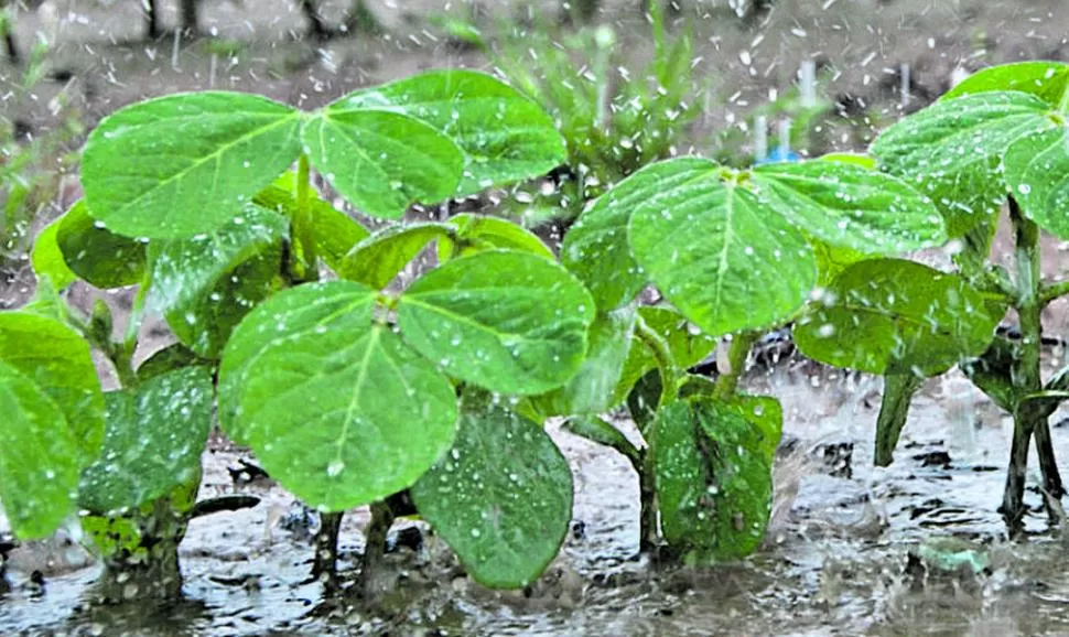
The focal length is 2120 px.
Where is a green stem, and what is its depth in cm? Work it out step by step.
Location: (735, 365)
Edge pixels: (720, 399), (749, 332)
Apparent span = √((749 − 720)² + (399 − 332)²) = 73 px
True span ≈ 1.9 cm
Depth = focal length × true span ÷ apparent span = 2120 × 1.9 ÷ 73 = 55.2 cm
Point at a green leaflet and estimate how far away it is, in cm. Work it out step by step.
Location: (473, 123)
Edge pixels: (347, 95), (563, 159)
Apparent span = √((563 − 347)² + (159 − 95)²) = 225 px
True span ≈ 5.5 cm
Depth = focal length × true span ÷ apparent span = 2120 × 5.5 ÷ 225 = 51.8 cm
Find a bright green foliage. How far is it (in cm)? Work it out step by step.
Location: (334, 398)
Edge pixels: (241, 323), (424, 471)
Apparent span = √((424 − 241)² + (471 − 323)²) = 235 px
True span ≈ 5.1 cm
Depth = focal length × true span ÷ apparent span = 2120 × 5.1 ÷ 235 = 46.0 cm
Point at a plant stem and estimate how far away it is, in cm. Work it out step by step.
Location: (1028, 376)
Edge pixels: (1012, 197), (1018, 531)
Apparent span = √((1018 − 1012)² + (531 − 197)²) = 334 px
True span ≈ 8.9 cm
Depth = focal length × true span ÷ apparent span = 2120 × 8.9 ÷ 334 = 56.5 cm
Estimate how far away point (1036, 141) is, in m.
0.520
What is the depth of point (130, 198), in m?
0.484
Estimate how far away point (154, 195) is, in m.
0.485
